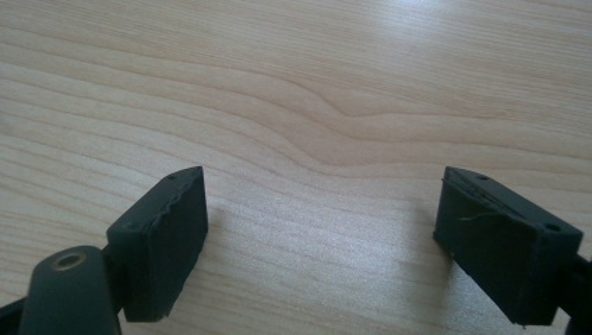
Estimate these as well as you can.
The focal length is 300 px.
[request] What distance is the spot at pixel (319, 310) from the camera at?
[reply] About 9.3 cm.
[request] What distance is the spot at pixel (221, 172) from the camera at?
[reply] About 11.5 cm.
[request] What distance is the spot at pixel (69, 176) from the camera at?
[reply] About 11.4 cm.
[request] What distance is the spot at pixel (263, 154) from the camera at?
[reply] About 11.9 cm.
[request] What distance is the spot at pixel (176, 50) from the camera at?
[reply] About 14.5 cm.
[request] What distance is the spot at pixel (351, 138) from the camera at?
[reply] About 12.2 cm.
